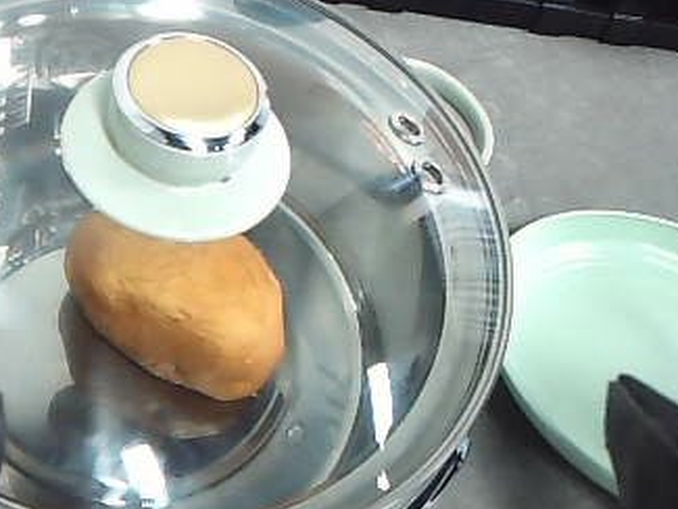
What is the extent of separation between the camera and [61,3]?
36.1 centimetres

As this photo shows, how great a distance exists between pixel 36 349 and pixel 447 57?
34.5cm

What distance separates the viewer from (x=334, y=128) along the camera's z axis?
1.294 ft

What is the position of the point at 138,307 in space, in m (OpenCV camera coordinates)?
(-0.072, 0.019, 0.343)

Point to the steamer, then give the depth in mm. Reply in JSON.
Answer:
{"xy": [124, 305], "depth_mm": 345}

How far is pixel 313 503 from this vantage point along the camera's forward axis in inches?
11.31

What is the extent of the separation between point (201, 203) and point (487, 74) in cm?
38.1

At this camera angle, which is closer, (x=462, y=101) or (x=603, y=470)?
(x=462, y=101)

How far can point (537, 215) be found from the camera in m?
0.561

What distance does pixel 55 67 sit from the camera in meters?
0.379

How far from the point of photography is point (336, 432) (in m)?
0.395

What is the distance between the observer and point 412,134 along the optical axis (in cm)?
37.5

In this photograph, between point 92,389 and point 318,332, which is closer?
point 92,389

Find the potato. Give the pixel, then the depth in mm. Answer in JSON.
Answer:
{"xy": [174, 305], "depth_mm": 339}

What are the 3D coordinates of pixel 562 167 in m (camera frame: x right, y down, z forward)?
(0.138, -0.054, 0.589)

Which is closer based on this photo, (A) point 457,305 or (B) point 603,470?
(A) point 457,305

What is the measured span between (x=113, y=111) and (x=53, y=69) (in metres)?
0.126

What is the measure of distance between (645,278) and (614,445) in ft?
1.467

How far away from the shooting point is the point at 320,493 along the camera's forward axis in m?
0.291
